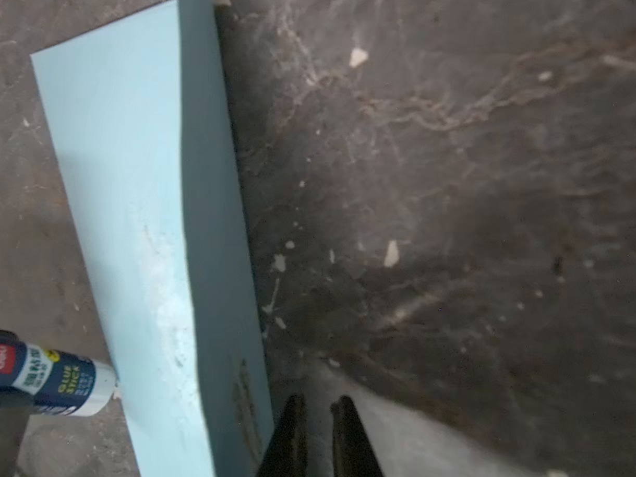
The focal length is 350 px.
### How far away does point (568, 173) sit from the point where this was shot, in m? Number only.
0.065

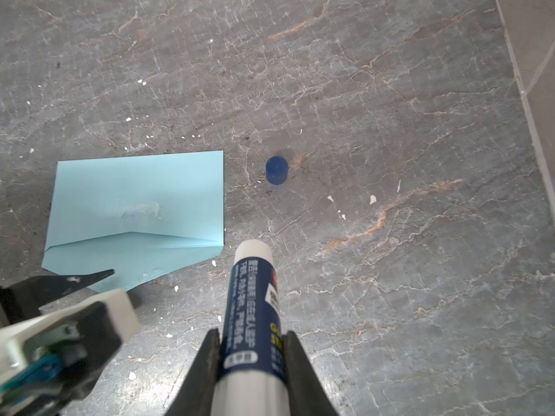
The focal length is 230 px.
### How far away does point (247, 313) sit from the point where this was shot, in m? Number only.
0.092

